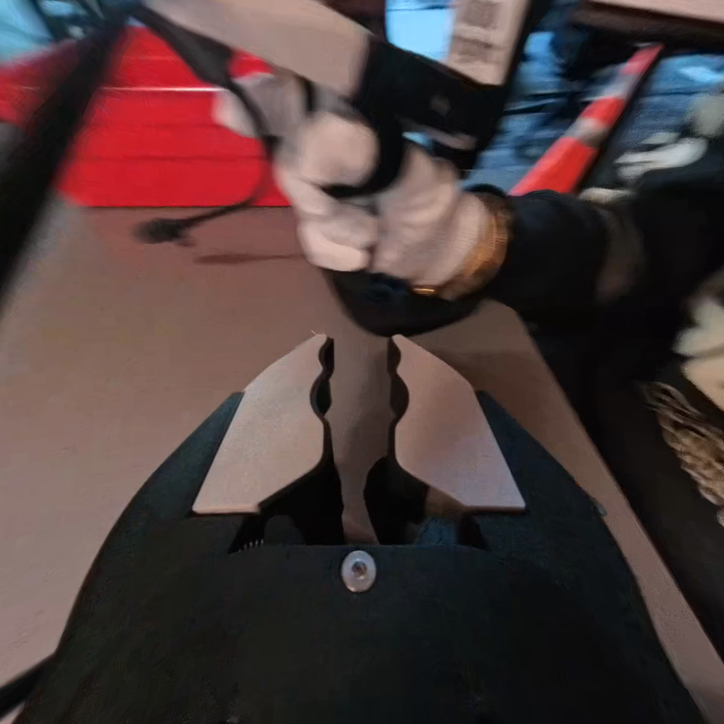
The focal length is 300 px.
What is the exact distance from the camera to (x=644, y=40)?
34.8cm

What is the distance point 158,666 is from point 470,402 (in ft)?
0.268

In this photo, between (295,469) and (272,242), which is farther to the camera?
(272,242)

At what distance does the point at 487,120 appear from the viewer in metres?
0.152

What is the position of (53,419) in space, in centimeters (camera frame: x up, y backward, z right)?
(-3.6, -19.3, -19.7)

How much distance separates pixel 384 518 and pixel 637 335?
0.257 metres

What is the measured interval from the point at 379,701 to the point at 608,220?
31.5 cm

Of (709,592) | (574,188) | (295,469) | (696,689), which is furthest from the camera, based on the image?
(574,188)

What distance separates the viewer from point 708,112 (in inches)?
8.35

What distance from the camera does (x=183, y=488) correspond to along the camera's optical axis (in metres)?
0.066

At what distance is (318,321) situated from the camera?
24.3cm

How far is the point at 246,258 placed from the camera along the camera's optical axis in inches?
11.20

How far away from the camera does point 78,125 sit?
62mm

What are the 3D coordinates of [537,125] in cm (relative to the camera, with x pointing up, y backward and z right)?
(163.9, -210.4, 121.8)

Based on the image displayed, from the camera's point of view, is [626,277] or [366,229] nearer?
[366,229]

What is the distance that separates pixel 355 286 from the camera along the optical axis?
0.238 metres

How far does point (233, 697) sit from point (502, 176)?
2287 mm
